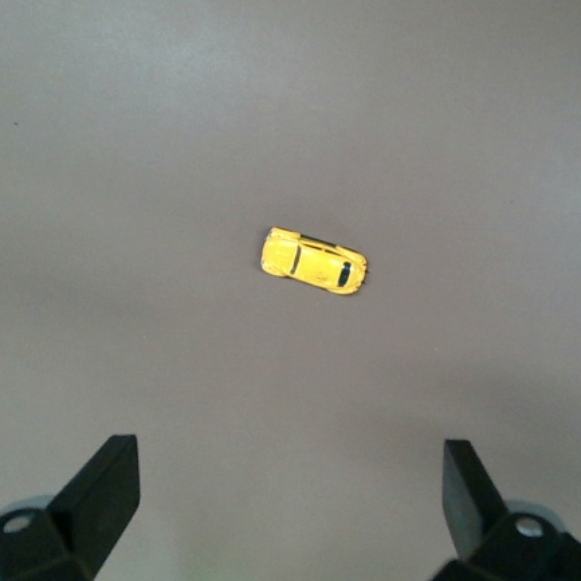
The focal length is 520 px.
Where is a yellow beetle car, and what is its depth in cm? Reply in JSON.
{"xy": [301, 258], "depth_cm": 51.8}
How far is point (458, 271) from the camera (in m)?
0.54
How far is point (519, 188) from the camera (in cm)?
52.3
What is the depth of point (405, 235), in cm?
53.7
